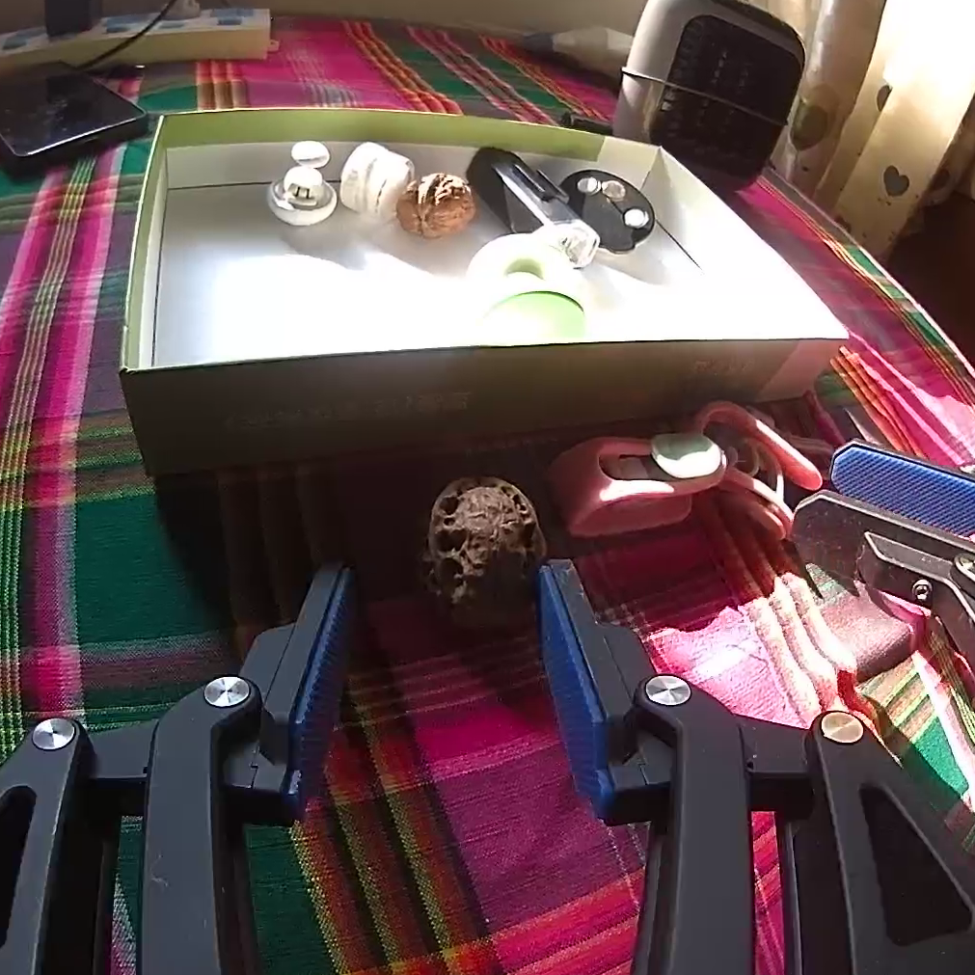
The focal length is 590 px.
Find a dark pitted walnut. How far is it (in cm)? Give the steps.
Position in the image: (484, 552)
Opposite edges: (484, 477), (484, 627)
Span in the image = 627 − 477 = 150 px
Actual span ≈ 3.2 cm
Depth = focal length × actual span / span in the image = 590 × 3.2 / 150 = 12.6 cm
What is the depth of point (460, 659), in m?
0.124
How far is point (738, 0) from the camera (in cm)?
25.7
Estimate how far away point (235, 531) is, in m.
0.132
